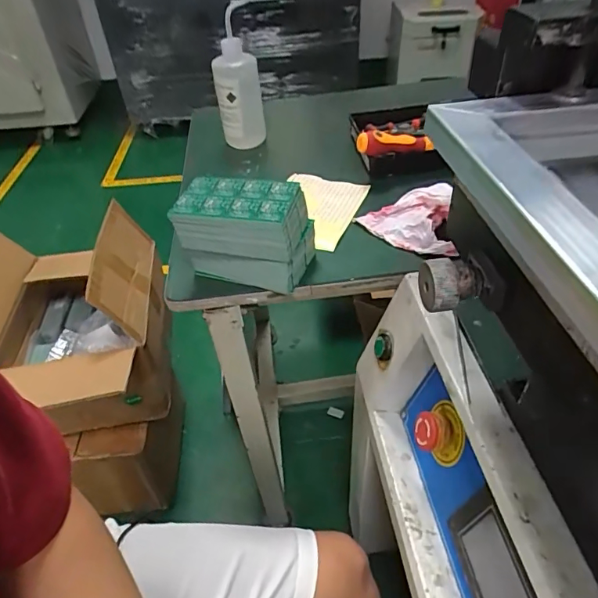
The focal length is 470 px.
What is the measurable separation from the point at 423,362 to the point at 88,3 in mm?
2520

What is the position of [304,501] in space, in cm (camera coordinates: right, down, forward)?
(1.4, 46.8, 108.9)

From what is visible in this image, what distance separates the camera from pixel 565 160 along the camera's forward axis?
29.7 cm

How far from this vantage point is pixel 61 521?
34.1cm

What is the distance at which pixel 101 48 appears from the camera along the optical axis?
7.700ft

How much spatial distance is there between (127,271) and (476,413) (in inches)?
28.77

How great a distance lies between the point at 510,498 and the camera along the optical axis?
0.347 metres

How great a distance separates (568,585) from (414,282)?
12.30 inches

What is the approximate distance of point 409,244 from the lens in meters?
0.583

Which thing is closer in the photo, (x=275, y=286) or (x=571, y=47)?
(x=571, y=47)

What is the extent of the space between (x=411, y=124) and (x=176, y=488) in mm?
1012

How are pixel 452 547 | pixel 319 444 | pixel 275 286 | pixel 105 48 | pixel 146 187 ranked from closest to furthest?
1. pixel 452 547
2. pixel 275 286
3. pixel 319 444
4. pixel 146 187
5. pixel 105 48

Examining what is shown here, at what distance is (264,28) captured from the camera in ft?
6.694

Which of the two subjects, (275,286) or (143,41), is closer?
(275,286)

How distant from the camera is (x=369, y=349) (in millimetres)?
592

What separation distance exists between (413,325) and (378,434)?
140 mm

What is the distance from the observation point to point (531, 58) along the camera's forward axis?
28.4 centimetres

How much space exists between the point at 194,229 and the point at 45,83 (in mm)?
2220

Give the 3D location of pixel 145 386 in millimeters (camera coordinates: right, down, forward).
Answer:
(-279, 158, 854)

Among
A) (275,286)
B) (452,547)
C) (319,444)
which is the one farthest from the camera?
(319,444)

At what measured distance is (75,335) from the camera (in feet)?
2.887

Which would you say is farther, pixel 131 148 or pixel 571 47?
pixel 131 148

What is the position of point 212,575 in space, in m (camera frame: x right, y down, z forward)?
(-0.092, 0.293, 0.499)
